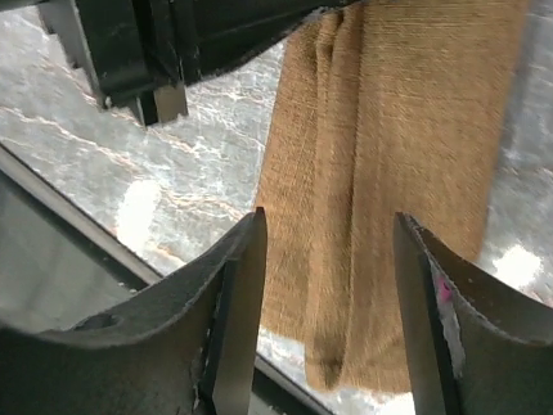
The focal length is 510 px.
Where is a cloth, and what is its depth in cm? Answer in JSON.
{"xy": [394, 89], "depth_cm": 18.3}
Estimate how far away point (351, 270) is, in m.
0.20
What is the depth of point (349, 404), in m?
0.24
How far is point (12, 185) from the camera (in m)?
0.30
